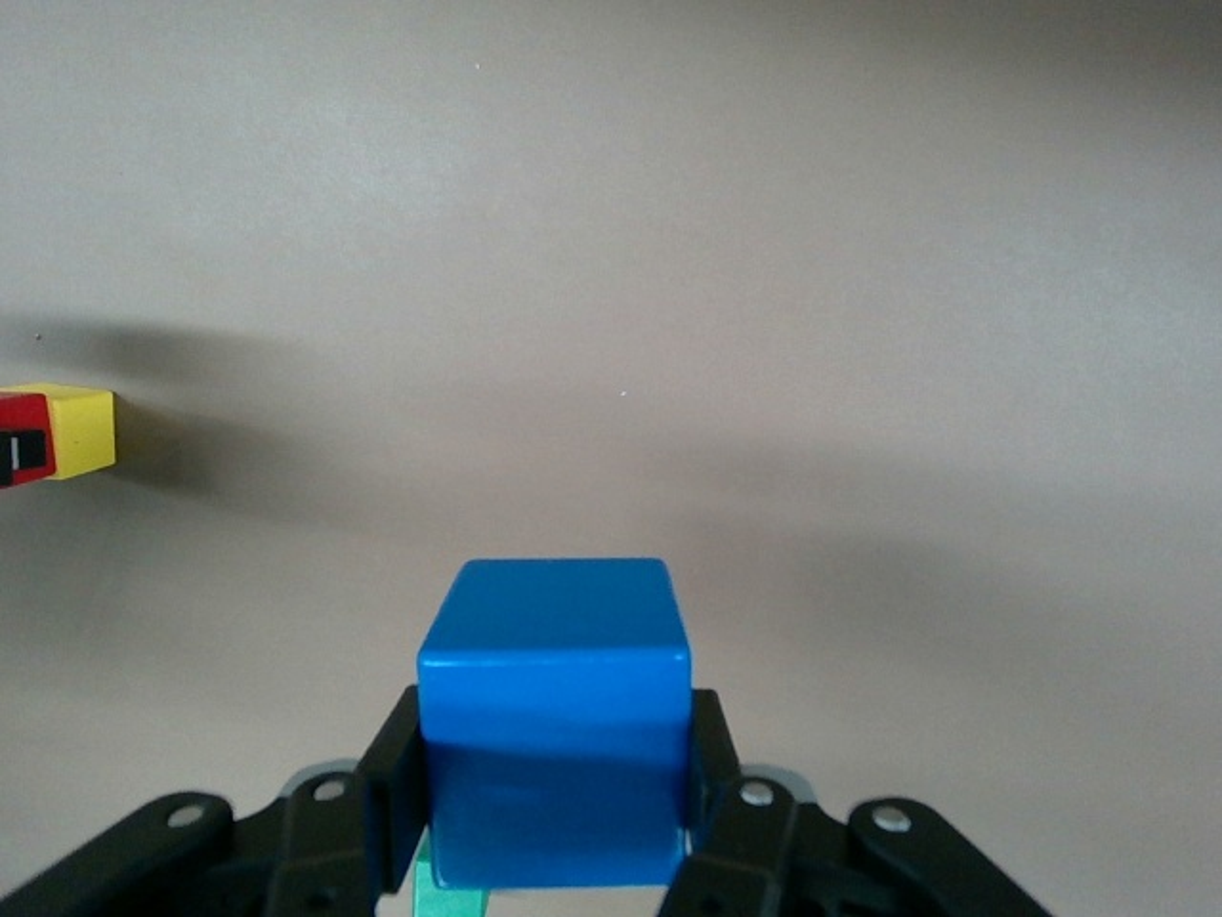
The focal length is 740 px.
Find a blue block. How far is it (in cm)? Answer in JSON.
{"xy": [554, 736], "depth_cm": 13.5}
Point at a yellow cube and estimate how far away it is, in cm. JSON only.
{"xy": [77, 430], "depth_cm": 45.2}
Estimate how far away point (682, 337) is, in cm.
46.5
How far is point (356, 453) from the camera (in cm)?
48.5
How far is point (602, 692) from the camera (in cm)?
13.4
